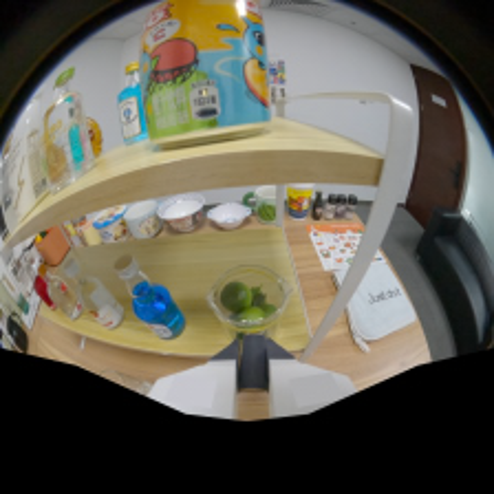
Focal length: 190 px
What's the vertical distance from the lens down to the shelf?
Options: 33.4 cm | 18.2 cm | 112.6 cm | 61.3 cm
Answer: 18.2 cm
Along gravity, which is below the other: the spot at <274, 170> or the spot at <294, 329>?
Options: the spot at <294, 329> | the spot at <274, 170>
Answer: the spot at <294, 329>
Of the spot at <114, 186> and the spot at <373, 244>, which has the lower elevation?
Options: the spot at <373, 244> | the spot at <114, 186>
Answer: the spot at <373, 244>
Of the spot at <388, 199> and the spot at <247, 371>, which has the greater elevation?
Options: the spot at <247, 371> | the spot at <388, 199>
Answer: the spot at <388, 199>
